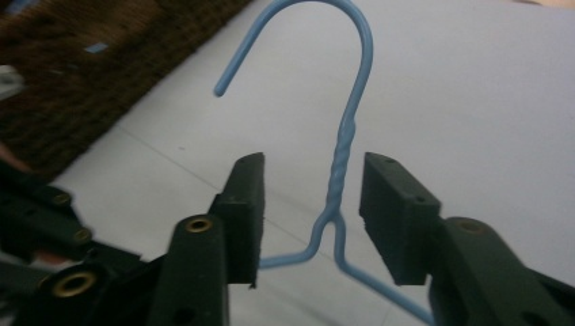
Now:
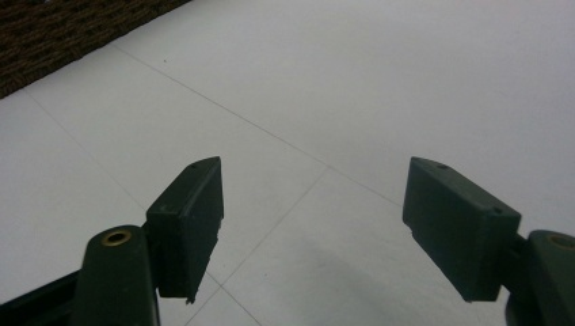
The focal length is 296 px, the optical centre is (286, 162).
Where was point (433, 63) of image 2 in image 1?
[484, 133]
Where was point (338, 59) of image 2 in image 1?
[374, 133]
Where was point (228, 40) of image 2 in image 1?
[245, 112]
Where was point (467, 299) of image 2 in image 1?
on the gripper
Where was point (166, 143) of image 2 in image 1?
hidden
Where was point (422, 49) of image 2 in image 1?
[468, 113]
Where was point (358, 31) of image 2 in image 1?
[390, 90]
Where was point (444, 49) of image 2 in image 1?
[493, 111]
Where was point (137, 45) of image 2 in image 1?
[146, 126]
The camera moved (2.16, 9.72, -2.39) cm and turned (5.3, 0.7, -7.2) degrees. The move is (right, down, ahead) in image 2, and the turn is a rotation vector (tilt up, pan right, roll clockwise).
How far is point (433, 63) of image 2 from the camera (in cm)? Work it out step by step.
In image 1: (484, 133)
Lens distortion: small
Corrected for the turn = (484, 133) rotated by (-5.3, -0.7, 7.2) degrees = (479, 185)
Parallax in y = 185 - 63 = 122 px
Pixels from centre = 185 - 162 = 23 px
Depth = (focal length * move down - pixels from centre * move ahead) / parallax = (296 * 9.72 - 23 * (-2.39)) / 122 = (2877.12 - (-54.97)) / 122 = 2932.09 / 122 = 24.0 cm
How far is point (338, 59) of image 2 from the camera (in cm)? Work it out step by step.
In image 1: (374, 133)
Lens distortion: small
Corrected for the turn = (374, 133) rotated by (-5.3, -0.7, 7.2) degrees = (371, 171)
Parallax in y = 171 - 59 = 112 px
Pixels from centre = 171 - 162 = 9 px
Depth = (focal length * move down - pixels from centre * move ahead) / parallax = (296 * 9.72 - 9 * (-2.39)) / 112 = (2877.12 - (-21.51)) / 112 = 2898.63 / 112 = 25.9 cm
